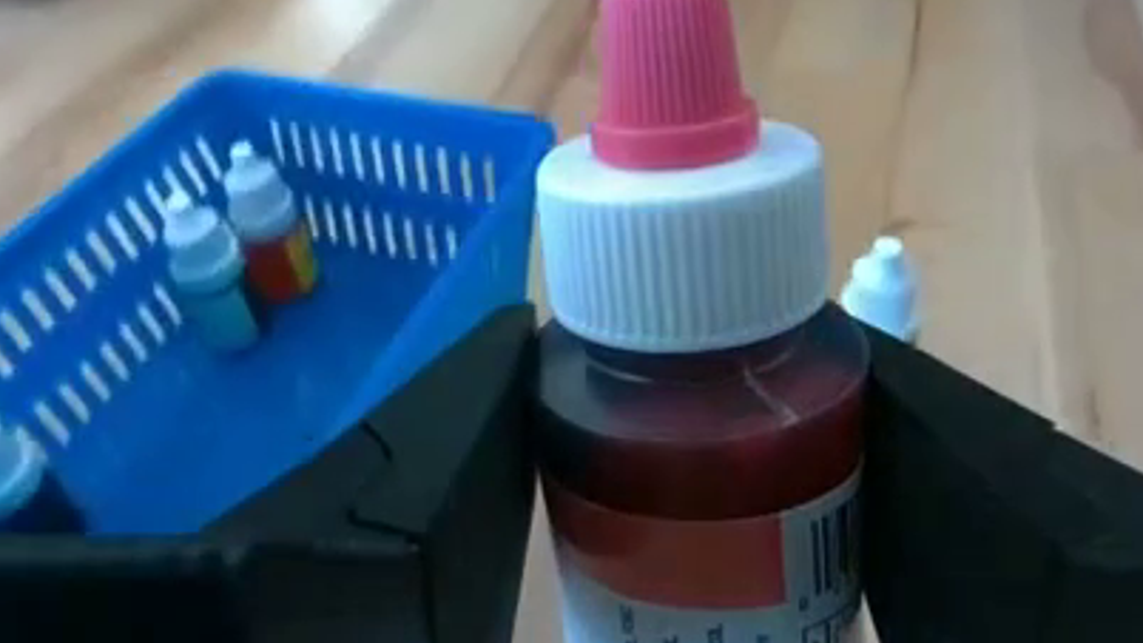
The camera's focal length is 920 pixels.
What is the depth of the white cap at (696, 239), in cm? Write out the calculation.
Physical size ≈ 2.5 cm
Edges: (544, 251), (824, 230)
Size in pixels = √((824 − 544)² + (251 − 230)²) = 281 px
Depth = focal length × physical size ÷ size in pixels = 920 × 2.5 ÷ 281 = 8.2 cm
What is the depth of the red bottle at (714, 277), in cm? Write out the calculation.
Physical size ≈ 2.5 cm
Edges: (547, 277), (825, 277)
Size in pixels = 825 − 547 = 278 px
Depth = focal length × physical size ÷ size in pixels = 920 × 2.5 ÷ 278 = 8.3 cm
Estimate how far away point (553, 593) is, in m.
0.20
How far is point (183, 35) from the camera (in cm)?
41.1
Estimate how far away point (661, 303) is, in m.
0.08
